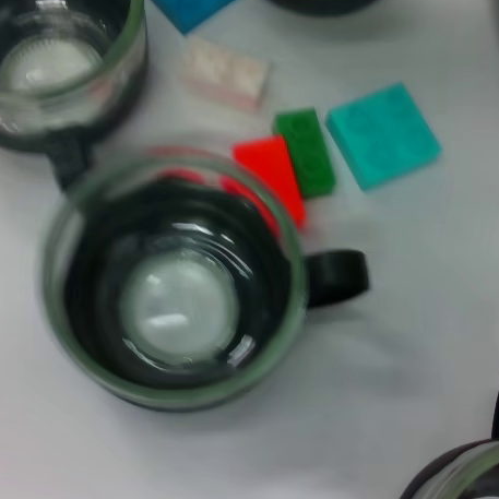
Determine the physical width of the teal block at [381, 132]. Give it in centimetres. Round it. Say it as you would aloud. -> three centimetres
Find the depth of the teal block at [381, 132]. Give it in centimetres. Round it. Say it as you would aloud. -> twenty-five centimetres
